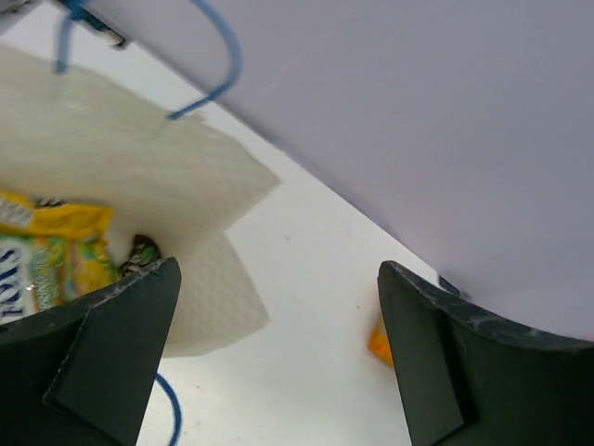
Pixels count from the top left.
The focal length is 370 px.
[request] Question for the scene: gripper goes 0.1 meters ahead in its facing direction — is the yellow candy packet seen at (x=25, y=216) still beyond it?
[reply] Yes.
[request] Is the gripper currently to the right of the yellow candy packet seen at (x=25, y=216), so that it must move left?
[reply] Yes.
